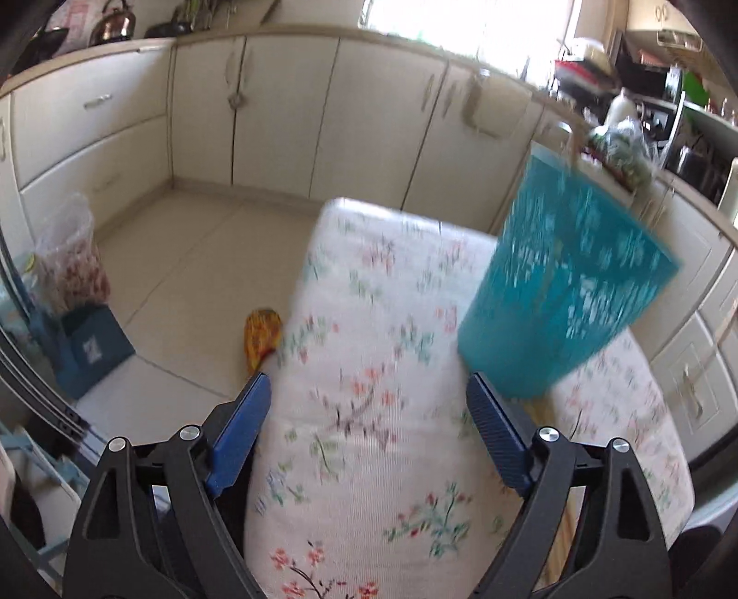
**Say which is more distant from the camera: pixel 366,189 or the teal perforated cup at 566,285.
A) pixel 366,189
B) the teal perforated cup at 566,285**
A

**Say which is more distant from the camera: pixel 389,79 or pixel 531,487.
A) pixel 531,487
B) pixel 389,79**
B

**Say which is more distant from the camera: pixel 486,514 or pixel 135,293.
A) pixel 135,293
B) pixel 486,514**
A

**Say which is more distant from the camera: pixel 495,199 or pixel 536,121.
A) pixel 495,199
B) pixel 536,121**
A

